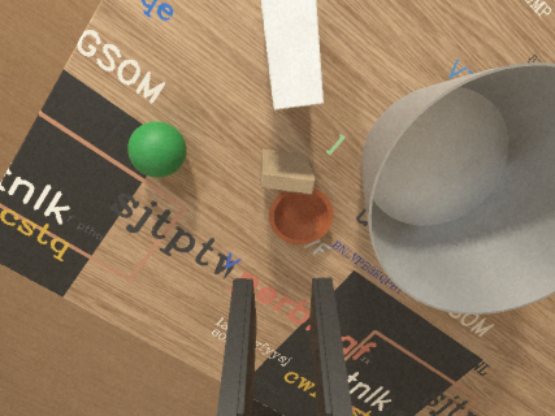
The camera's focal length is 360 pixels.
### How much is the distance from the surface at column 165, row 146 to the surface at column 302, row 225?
about 137 mm

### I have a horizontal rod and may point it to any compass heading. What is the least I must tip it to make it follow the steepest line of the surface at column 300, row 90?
about 0 degrees

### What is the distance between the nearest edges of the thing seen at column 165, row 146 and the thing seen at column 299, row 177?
about 59 mm

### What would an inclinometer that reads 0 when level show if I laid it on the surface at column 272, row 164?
about 90 degrees

